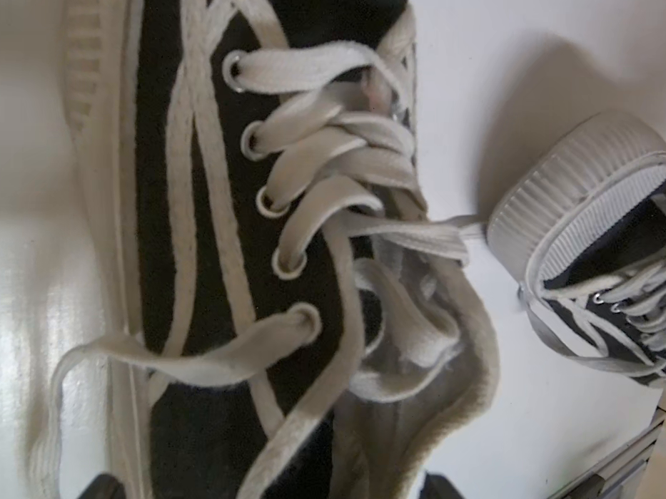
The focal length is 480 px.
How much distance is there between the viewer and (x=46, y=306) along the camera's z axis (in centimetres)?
13.4

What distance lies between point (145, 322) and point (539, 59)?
235 mm

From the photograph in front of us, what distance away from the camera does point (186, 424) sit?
0.110 meters

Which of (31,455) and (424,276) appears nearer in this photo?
(424,276)

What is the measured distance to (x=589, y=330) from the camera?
11.52 inches

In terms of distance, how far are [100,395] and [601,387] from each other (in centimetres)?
49.1

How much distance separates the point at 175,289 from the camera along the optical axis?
4.15 inches

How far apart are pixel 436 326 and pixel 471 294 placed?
1.3cm

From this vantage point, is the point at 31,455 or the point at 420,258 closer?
the point at 420,258

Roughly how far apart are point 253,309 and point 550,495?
51.6 centimetres

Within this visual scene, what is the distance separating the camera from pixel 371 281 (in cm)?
12.1

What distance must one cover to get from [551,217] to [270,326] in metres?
0.196

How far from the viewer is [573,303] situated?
0.277 metres

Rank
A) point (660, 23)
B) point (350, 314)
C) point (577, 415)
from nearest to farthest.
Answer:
point (350, 314), point (660, 23), point (577, 415)

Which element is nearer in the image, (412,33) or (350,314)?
(350,314)

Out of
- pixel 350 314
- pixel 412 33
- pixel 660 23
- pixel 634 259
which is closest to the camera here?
pixel 350 314

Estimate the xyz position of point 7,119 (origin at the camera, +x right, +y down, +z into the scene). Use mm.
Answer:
(-84, -31, 112)

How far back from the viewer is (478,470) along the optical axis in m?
0.382

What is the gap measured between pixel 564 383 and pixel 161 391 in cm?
40.5

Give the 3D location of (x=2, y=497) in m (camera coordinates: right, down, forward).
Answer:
(-0.107, 0.075, 0.144)

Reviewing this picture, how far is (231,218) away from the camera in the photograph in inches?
4.24

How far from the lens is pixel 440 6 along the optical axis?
20.0 centimetres

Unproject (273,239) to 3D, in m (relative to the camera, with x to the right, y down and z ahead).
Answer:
(-0.014, -0.002, 0.111)
